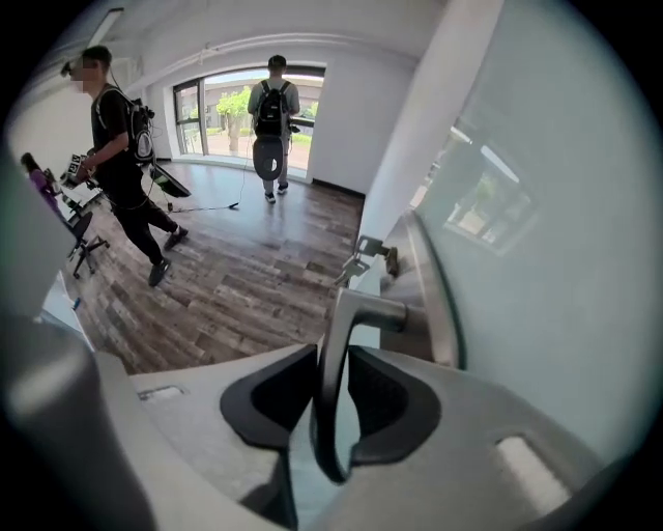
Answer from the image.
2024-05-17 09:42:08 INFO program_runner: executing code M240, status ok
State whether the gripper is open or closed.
The gripper is mostly closed, with its jaws around a handle.
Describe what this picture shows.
A gripper is at a metal door handle, and beyond it is a room with a wooden floor where people, two of them wearing backpacks, are near a window.
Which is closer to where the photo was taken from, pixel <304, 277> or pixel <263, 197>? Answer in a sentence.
Pixel <304, 277> is nearer the lens.
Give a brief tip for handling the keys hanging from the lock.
Avoid bumping or bending them.
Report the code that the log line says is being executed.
The code being executed is M240.
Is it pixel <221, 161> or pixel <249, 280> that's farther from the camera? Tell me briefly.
pixel <221, 161>
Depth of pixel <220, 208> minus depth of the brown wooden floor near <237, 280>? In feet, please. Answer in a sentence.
I'd say 1.4 feet.
